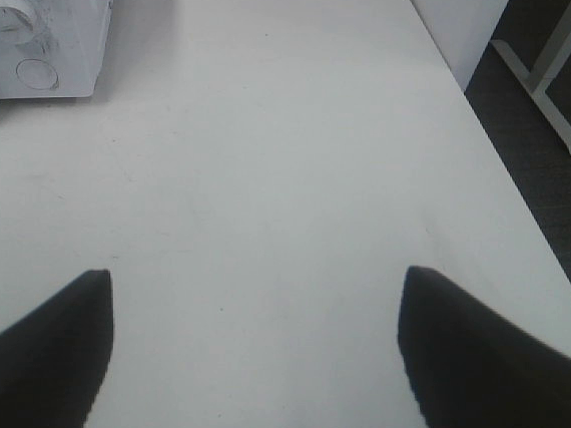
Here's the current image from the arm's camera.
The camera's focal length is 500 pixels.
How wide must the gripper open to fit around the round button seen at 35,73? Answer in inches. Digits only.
1.4
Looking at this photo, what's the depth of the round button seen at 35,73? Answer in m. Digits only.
0.473
